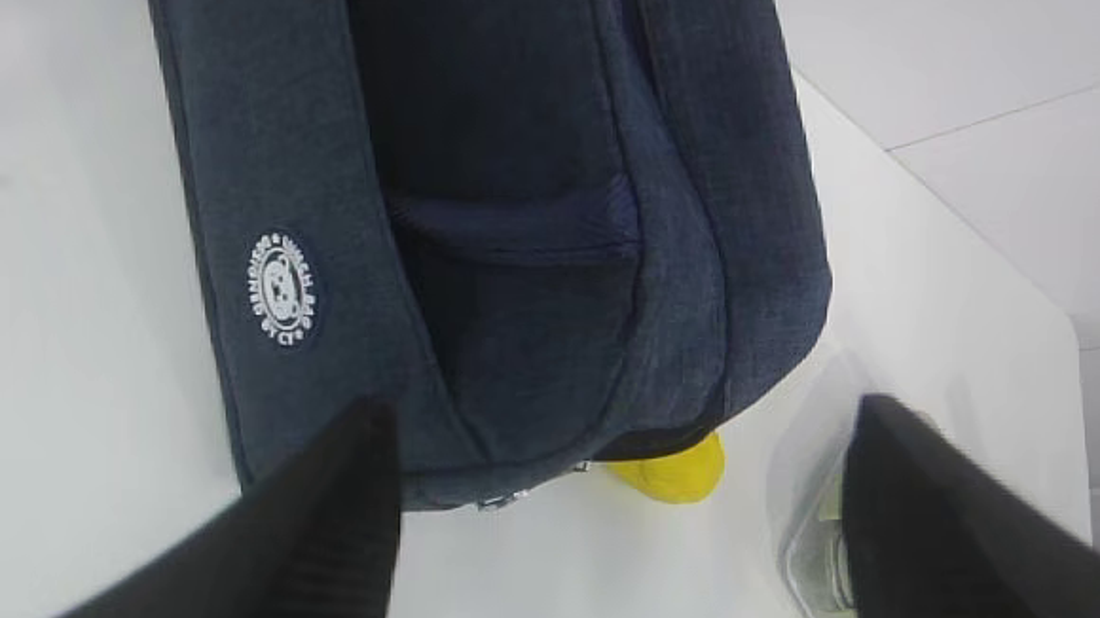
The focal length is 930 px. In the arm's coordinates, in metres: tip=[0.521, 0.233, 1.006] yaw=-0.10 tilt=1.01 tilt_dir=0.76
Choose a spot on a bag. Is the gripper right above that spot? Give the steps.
Bag: pixel (495, 133)
Spot straight below the gripper: (27, 500)
Gap right in the picture ≈ 0.043 m
Gap up in the picture ≈ 0.086 m
Picture right, in the arm's axes = (cos(yaw), sin(yaw)) = (cos(-0.10), sin(-0.10)) = (0.995, -0.100)
Picture up, in the arm's axes = (-sin(yaw), cos(yaw)) = (0.100, 0.995)
Move = gap right · picture right + gap up · picture up = 0.043 · (0.995, -0.100) + 0.086 · (0.100, 0.995) = (0.051, 0.081) m
Target = tip + move = (0.521, 0.233) + (0.051, 0.081) = (0.572, 0.314) m
Length of the move = √(0.051² + 0.081²) = 0.096 m
Lined up (within 0.02 m)? 0.096 ≥ 0.02, so no
